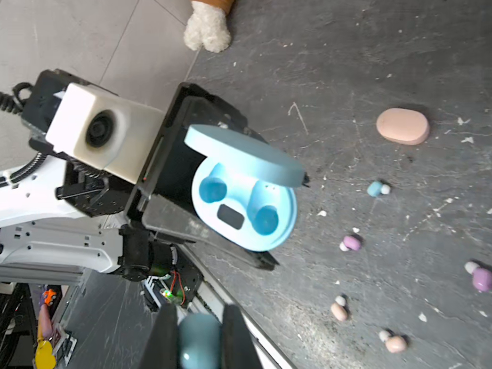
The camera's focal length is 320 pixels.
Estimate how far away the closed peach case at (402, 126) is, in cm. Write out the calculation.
Actual size ≈ 4.5 cm
Edge pixels: (400, 144), (405, 108)
Size in pixels = √((405 - 400)² + (144 - 108)²) = 36 px
Depth = focal length · actual size / size in pixels = 320 · 4.5 / 36 = 40.0 cm
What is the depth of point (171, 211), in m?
0.187
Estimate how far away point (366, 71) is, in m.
0.501
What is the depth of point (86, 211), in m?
0.331
